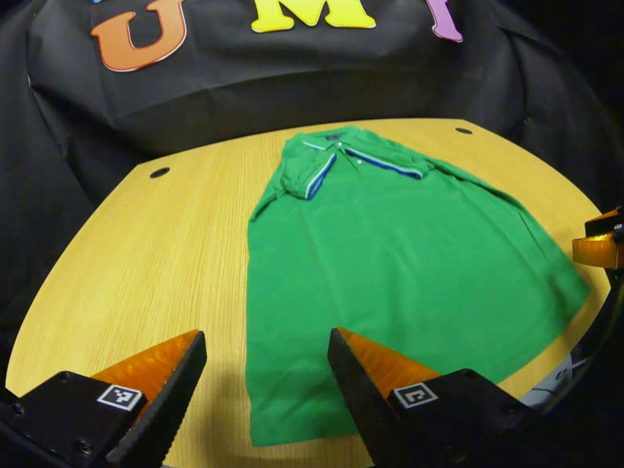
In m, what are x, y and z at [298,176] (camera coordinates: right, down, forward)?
(-0.018, -0.094, 0.353)

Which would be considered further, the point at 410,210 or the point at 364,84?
the point at 364,84

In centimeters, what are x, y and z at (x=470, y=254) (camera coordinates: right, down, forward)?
(17.0, 2.3, 22.7)

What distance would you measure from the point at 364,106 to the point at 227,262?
59.8 cm

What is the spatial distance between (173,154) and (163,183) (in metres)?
0.248

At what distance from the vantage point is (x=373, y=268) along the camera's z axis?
230mm

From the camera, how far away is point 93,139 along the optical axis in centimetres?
48.1

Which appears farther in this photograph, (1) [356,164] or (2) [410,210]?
(1) [356,164]

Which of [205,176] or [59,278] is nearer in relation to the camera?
[59,278]

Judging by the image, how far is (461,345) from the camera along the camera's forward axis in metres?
0.157

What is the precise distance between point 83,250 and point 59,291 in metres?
0.097

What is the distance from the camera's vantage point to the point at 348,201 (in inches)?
12.46

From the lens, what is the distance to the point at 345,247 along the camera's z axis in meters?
0.254

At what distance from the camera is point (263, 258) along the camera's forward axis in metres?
0.250

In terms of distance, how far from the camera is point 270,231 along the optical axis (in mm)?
282

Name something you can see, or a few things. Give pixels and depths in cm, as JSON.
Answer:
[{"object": "shirt", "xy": [389, 263], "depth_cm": 23.2}]

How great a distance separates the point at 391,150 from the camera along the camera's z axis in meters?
0.417

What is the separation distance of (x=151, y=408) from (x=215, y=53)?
28.59 inches
